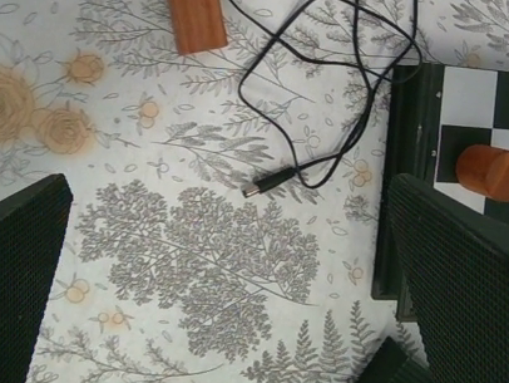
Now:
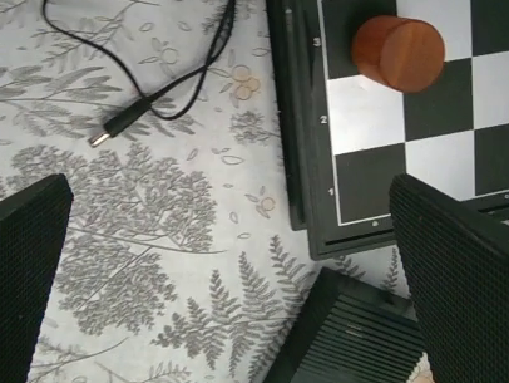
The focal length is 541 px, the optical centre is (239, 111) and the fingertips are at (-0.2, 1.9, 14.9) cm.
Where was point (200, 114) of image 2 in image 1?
[325, 190]
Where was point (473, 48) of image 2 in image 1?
out of view
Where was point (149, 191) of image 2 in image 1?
[273, 242]
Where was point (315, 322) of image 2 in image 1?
[379, 380]
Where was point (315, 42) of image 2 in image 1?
[432, 153]
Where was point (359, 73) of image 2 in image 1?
[457, 182]
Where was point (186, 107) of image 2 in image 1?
[321, 181]
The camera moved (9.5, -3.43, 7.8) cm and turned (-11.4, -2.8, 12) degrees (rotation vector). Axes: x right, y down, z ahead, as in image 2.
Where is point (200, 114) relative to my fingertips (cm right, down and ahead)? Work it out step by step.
In image 1: (325, 190)
Lens distortion: small
Corrected for the turn = (325, 190) rotated by (11.4, 2.8, -12) degrees = (355, 60)
Shift in x = 355 - 200 = 155 px
Pixels from centre = 355 - 239 = 116 px
Depth = (focal length * move right - pixels from centre * move ahead) / shift = (541 * 9.5 - 116 * 7.8) / 155 = (5139.5 - 904.8) / 155 = 4234.7 / 155 = 27.3 cm
Right of the camera = (x - centre x) * depth / focal length = (200 - 239) * 27.3 / 541 = -2.0 cm
Down from the camera = (y - centre y) * depth / focal length = (114 - 111) * 27.3 / 541 = 0.2 cm
From the fingertips = (right, down, depth) - fingertips = (-2.0, 0.2, 27.3) - (-0.2, 1.9, 14.9) = (-1.8, -1.7, 12.4) cm
Between the fingers? no
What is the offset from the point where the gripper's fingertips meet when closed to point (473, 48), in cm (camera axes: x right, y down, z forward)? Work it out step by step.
In image 1: out of view, so can't triangulate
Estimated depth ~ 25.0 cm
Right of the camera = (x - centre x) * depth / focal length = (473 - 239) * 25.0 / 541 = 10.8 cm
Down from the camera = (y - centre y) * depth / focal length = (48 - 111) * 25.0 / 541 = -2.9 cm
From the fingertips = (right, down, depth) - fingertips = (10.8, -2.9, 25.0) - (-0.2, 1.9, 14.9) = (11.0, -4.8, 10.1) cm
Between the fingers? no
